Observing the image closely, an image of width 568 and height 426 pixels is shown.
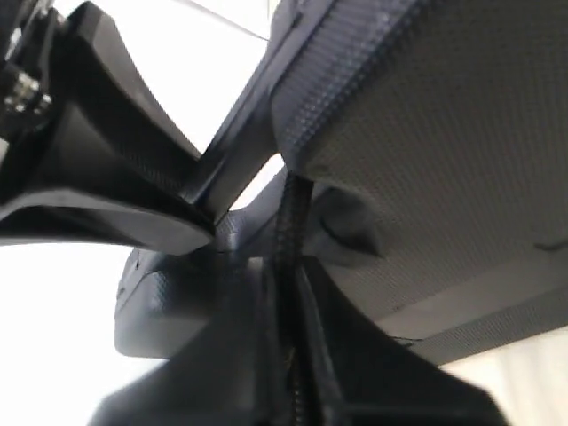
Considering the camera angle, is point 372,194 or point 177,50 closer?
point 372,194

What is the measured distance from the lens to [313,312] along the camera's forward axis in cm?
8.5

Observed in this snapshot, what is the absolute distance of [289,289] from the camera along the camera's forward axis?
98 mm

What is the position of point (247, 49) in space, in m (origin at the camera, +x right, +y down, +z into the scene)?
(-0.053, -0.216, 0.659)

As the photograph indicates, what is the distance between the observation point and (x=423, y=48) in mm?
80

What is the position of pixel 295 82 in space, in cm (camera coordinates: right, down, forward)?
(0.3, -2.5, 10.0)

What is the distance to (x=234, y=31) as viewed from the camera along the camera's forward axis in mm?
659

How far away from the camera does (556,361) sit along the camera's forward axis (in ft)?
0.752

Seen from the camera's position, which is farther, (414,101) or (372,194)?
(372,194)

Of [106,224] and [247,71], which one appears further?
[247,71]

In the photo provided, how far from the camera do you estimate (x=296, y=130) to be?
0.328 feet

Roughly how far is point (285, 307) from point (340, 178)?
34 millimetres

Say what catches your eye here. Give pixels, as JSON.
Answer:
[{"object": "black cord", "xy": [290, 223]}]

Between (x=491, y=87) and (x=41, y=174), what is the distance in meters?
0.100

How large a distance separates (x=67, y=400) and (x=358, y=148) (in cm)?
41.5

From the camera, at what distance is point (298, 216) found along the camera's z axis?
0.389ft

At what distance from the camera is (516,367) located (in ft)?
0.810

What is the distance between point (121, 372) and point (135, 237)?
1.076 feet
